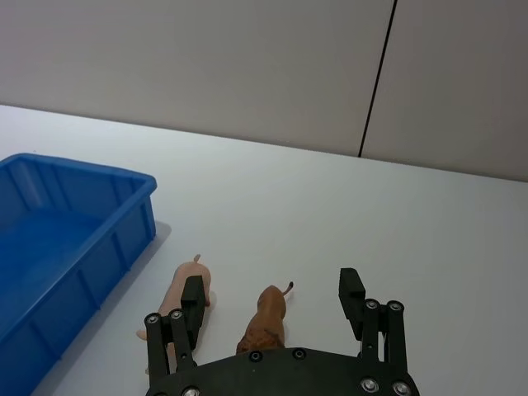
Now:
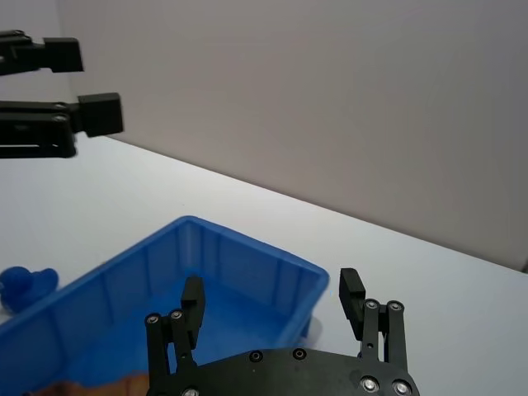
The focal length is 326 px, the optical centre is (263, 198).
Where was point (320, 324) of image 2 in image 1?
[170, 228]
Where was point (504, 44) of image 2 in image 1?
out of view
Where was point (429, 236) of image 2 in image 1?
[283, 141]
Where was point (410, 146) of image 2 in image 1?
[247, 58]
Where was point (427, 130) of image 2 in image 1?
[257, 39]
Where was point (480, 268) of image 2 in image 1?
[322, 159]
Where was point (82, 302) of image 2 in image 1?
out of view
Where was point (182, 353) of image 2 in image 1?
on the gripper
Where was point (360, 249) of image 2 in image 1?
[219, 162]
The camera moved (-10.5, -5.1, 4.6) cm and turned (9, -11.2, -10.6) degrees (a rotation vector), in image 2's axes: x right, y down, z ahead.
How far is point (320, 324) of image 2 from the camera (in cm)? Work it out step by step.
Same point in image 1: (170, 228)
Lens distortion: small
Without the rotation = (170, 228) rotated by (-9, 11.2, 10.6) degrees = (226, 267)
Parallax in x = 226 − 320 = -94 px
Pixels from centre = 226 − 263 = -37 px
Depth = (focal length × move right − pixels from centre × move ahead) ÷ parallax = (326 × (-10.5) − (-37) × 4.6) ÷ (-94) = (-3423 − (-170.2)) ÷ (-94) = -3252.8 ÷ (-94) = 34.6 cm
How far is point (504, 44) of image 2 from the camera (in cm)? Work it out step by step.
Same point in image 1: out of view, so can't triangulate
Depth ≈ 37.3 cm
